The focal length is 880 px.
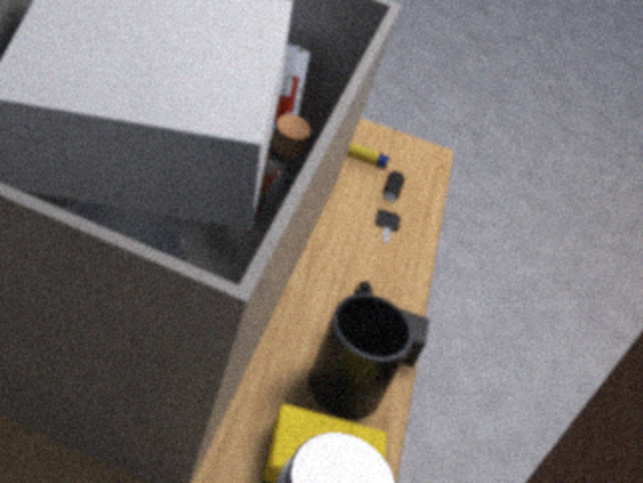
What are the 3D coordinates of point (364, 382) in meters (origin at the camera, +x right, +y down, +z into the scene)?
(0.033, 0.108, 0.701)

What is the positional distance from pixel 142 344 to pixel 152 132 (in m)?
0.150

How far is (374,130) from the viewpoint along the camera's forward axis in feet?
3.356

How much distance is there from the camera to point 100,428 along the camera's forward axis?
627 millimetres

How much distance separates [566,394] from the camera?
5.676 feet

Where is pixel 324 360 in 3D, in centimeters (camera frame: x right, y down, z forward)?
(0.2, 9.3, 71.4)

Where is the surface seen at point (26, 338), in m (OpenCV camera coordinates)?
(-0.195, 0.064, 0.587)

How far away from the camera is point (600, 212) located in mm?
2167

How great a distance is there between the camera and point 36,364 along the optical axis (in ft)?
1.975

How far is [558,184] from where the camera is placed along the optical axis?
2.204 metres

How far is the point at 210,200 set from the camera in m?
0.660

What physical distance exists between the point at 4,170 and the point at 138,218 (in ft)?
0.501

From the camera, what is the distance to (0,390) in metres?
0.636

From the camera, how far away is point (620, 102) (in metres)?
2.573
